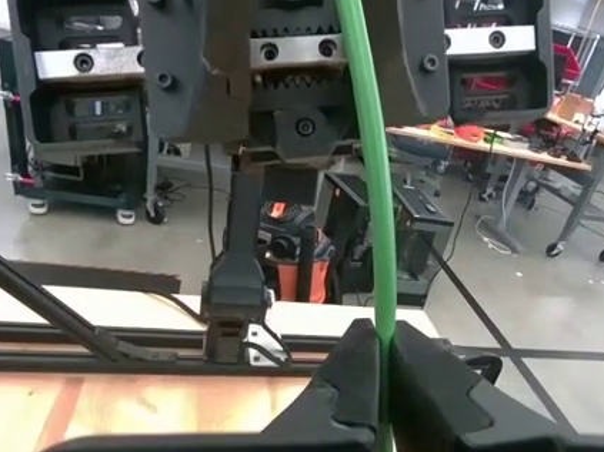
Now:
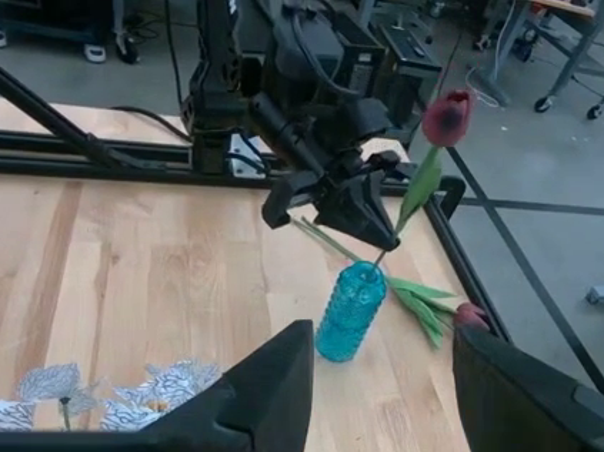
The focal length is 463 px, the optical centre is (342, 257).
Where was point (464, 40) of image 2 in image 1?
[471, 193]
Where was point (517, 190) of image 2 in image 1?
[541, 337]
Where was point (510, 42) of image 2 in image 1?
[515, 193]
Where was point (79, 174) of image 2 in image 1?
[81, 369]
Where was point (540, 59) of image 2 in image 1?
[544, 206]
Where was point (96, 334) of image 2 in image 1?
out of view
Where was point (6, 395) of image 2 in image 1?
out of view
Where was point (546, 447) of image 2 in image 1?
on the gripper
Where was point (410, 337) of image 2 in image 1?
out of view
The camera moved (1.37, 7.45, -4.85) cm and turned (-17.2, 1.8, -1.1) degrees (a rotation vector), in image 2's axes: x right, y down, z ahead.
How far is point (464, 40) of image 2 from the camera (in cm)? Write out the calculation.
Match in image 1: (471, 193)
Lens distortion: small
Without the rotation = (471, 193) rotated by (17.2, -1.8, 1.1) degrees = (469, 44)
Disparity in x = 469 - 464 = 5 px, too small to triangulate
Estimated depth ~ 427.0 cm
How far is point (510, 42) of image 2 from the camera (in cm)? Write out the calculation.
Match in image 1: (515, 193)
Lens distortion: small
Without the rotation = (515, 193) rotated by (17.2, -1.8, 1.1) degrees = (516, 46)
Disparity in x = 516 - 510 = 6 px, too small to triangulate
Estimated depth ~ 347.8 cm
